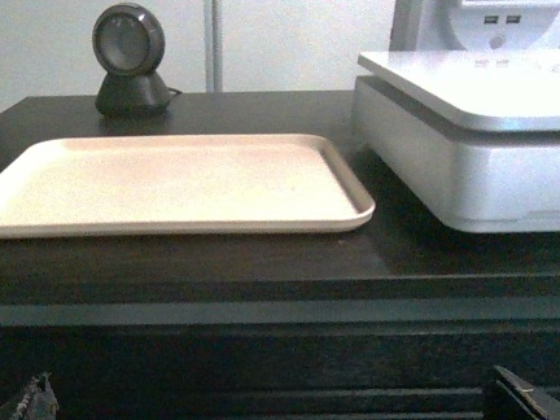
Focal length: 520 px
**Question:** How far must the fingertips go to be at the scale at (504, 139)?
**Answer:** It measures 27.8 cm.

